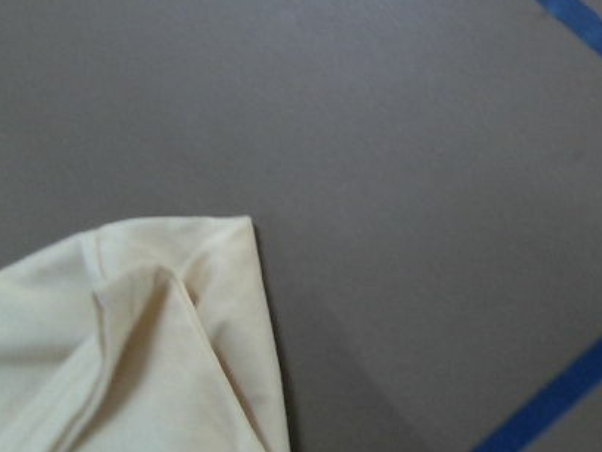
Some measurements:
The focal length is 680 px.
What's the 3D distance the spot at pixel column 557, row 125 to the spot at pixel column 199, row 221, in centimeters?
13.0 cm

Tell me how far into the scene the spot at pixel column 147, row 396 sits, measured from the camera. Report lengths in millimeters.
241 mm

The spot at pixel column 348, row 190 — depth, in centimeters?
24.2 cm

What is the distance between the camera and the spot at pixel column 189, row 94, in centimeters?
26.4 cm

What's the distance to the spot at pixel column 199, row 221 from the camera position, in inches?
9.9 in

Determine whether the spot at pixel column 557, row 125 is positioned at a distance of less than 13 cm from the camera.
no

